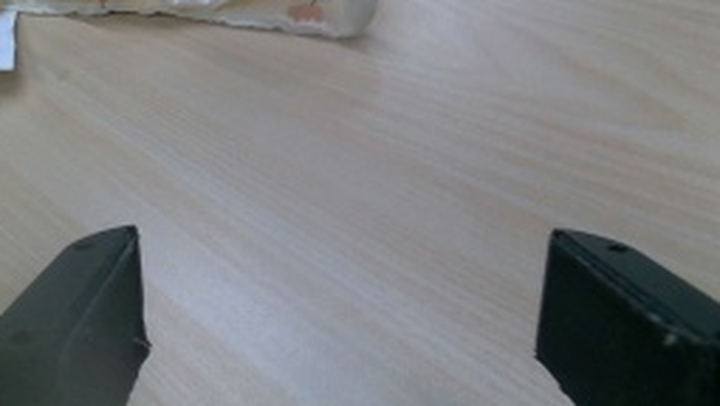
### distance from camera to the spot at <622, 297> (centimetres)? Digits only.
8.1

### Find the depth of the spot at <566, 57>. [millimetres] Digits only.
213

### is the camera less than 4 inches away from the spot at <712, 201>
No

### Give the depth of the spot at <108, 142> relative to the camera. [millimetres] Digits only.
211

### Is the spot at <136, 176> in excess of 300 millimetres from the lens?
No

